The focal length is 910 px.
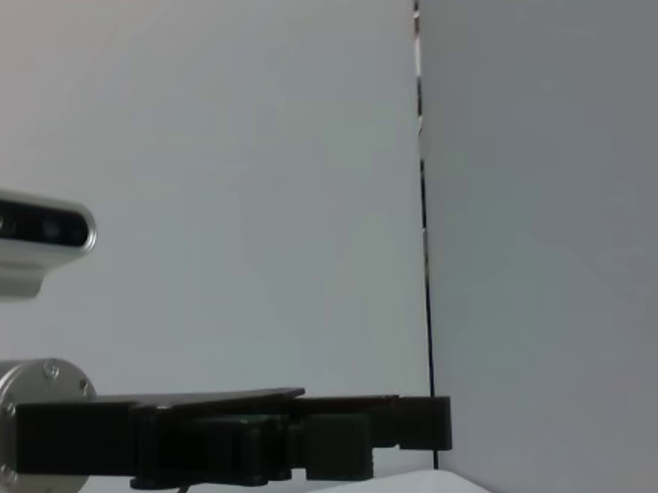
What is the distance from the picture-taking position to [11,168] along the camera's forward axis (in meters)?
0.72

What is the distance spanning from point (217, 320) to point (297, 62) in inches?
9.27

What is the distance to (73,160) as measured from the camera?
28.93 inches

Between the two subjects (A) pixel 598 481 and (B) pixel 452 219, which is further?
(B) pixel 452 219

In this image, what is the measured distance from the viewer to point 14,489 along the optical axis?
273 mm

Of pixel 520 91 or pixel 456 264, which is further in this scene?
pixel 456 264

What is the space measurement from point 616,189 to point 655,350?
0.11 meters

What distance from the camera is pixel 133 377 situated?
0.76m

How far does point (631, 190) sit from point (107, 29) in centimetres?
42.3

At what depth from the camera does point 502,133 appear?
2.381ft

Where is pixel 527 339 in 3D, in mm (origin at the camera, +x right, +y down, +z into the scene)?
(157, 74, 720)

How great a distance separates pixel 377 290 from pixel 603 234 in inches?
10.15

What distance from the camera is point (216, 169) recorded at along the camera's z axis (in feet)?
2.55

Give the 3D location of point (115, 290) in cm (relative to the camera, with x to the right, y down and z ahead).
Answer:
(-17.6, 3.6, 75.2)

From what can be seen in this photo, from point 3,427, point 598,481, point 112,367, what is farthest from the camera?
point 112,367

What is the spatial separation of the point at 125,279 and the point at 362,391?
0.24m

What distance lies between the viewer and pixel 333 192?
0.82 m

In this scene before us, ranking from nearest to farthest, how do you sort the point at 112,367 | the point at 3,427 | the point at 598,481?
the point at 3,427 → the point at 598,481 → the point at 112,367

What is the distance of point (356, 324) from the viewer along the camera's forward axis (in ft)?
2.74

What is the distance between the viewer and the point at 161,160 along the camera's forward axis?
0.76 metres

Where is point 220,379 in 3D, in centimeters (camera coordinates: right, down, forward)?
(-9.4, 11.5, 78.8)

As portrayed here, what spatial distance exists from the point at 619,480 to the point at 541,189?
21.7 centimetres

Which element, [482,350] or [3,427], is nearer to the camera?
[3,427]
